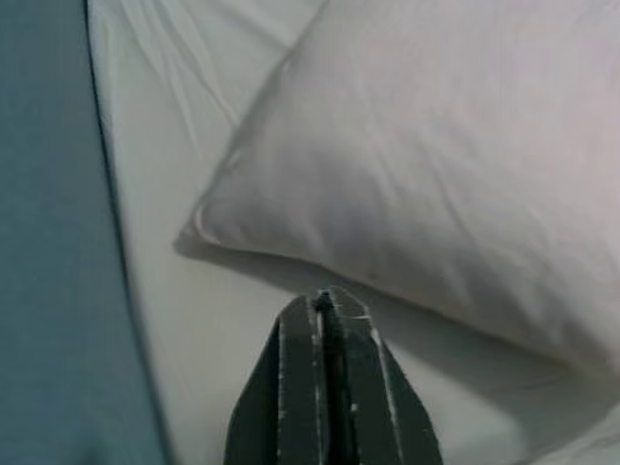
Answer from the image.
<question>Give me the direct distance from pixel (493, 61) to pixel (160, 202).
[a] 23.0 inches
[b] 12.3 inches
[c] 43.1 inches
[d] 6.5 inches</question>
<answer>b</answer>
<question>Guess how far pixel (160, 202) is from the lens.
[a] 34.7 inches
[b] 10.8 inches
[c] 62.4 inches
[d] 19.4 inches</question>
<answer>d</answer>
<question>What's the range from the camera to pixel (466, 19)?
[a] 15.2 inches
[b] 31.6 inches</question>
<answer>a</answer>
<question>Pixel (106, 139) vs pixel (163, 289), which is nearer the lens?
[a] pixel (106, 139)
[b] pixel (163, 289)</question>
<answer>b</answer>
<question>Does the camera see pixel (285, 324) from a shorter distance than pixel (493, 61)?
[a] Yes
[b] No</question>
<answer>a</answer>
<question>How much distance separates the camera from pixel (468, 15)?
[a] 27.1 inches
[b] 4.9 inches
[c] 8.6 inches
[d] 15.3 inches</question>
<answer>d</answer>
